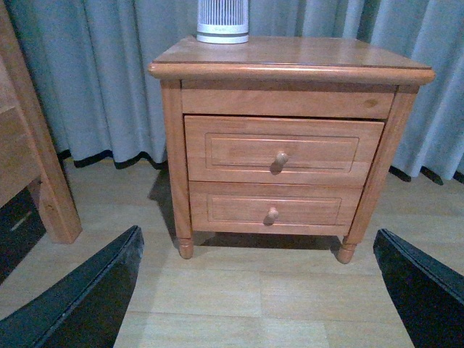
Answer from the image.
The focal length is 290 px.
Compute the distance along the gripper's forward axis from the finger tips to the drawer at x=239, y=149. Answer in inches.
It's 16.5 inches.
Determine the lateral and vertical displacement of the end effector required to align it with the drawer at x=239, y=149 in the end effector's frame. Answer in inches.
Move the gripper 0.3 inches right and 6.1 inches down.
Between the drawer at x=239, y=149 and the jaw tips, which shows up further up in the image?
The drawer at x=239, y=149 is further up in the image.
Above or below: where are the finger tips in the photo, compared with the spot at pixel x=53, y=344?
In the photo, the finger tips are above the spot at pixel x=53, y=344.
